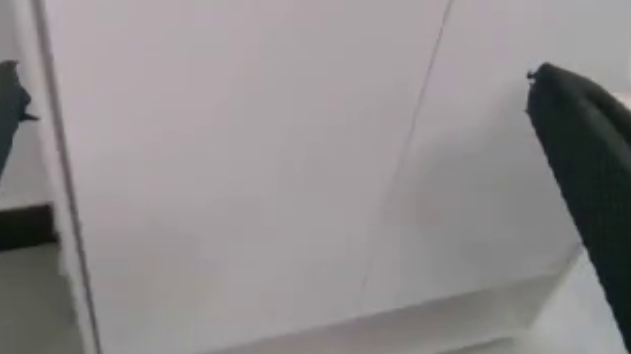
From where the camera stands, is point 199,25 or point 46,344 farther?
point 46,344

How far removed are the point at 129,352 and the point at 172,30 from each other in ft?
1.124

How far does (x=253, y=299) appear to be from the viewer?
1.982ft

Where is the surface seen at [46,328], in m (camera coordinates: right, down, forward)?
(-0.339, 0.191, 0.832)

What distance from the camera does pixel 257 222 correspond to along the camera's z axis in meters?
0.520

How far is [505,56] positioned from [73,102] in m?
0.299

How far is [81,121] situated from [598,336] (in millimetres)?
779

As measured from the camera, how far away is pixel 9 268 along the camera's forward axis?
863 millimetres

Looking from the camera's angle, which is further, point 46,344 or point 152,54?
point 46,344

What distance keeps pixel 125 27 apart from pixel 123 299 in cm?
25.7

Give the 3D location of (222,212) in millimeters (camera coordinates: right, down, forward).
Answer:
(-69, 26, 497)

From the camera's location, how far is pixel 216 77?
40.1cm

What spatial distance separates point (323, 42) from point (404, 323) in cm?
53.4

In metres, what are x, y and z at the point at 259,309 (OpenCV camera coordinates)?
(-0.052, 0.119, 0.624)

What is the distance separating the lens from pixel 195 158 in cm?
44.5

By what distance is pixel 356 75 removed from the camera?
0.445 m

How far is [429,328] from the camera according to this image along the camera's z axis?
0.879 metres

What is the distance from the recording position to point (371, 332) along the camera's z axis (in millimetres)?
857

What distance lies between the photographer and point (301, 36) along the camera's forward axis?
1.321 feet

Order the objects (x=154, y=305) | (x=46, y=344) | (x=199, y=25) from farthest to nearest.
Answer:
(x=46, y=344) → (x=154, y=305) → (x=199, y=25)

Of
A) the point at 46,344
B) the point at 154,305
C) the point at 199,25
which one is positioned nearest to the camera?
the point at 199,25

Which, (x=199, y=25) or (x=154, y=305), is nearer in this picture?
(x=199, y=25)

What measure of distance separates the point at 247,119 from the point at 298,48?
6.0cm
